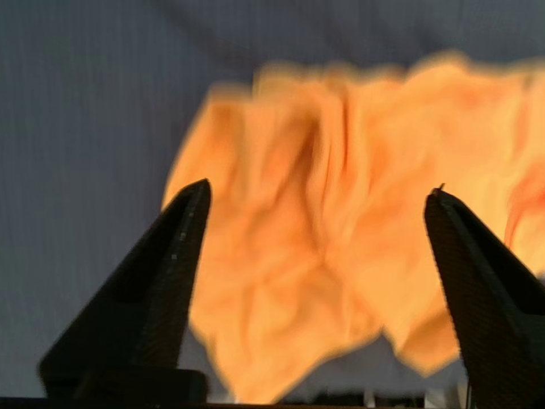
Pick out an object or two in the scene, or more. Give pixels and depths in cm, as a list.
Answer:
- garment [322, 256]: 19.7 cm

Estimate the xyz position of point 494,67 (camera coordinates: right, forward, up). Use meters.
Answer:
(0.126, 0.204, 0.077)

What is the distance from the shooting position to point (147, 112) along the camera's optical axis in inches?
7.26

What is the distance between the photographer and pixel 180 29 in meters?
0.182

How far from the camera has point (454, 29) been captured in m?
0.199

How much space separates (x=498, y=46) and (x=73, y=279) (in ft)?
0.854

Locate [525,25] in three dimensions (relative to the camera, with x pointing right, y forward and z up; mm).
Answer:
(143, 203, 101)

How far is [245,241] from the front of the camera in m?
0.194

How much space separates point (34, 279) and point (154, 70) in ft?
0.392

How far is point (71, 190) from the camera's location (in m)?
0.182

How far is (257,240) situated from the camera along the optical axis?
19.4 centimetres

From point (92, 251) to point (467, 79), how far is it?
8.47 inches

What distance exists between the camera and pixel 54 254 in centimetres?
18.7

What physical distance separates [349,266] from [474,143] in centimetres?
9.6

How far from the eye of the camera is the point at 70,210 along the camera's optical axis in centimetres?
18.4
